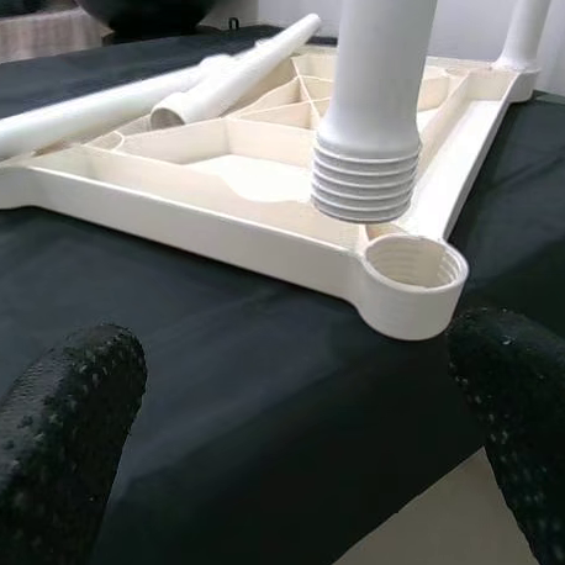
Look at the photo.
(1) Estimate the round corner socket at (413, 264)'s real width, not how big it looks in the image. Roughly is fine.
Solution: My estimate is 4 centimetres.
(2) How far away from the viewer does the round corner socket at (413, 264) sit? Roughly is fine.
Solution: About 25 centimetres from the camera.
